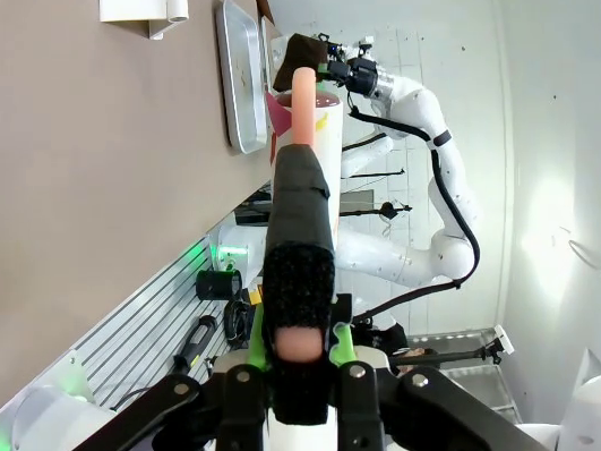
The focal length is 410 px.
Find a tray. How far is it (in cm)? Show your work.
Location: (251, 101)
Edges: (235, 4), (250, 151)
Span in pixels = sqrt((250 - 235)^2 + (151 - 4)^2) = 148 px
Actual span ≈ 37.0 cm
Distance = focal length * actual span / span in pixels = 410 * 37.0 / 148 = 102.5 cm
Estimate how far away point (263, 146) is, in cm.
114.2
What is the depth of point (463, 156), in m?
3.856
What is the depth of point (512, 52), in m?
3.351
